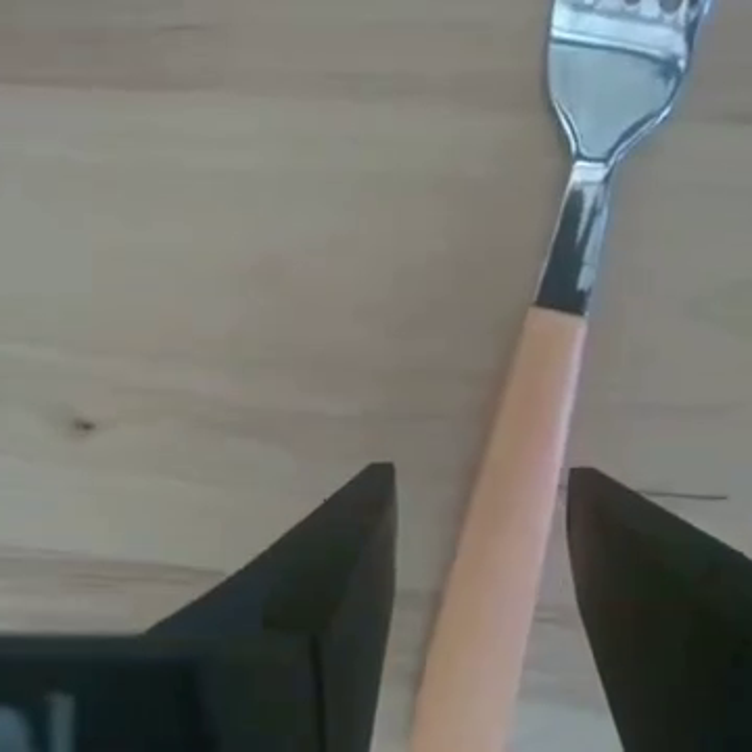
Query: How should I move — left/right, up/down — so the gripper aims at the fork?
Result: Right by 2.3 centimeters; up by 6.8 centimeters
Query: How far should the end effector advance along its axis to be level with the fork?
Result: Around 3.3 centimeters
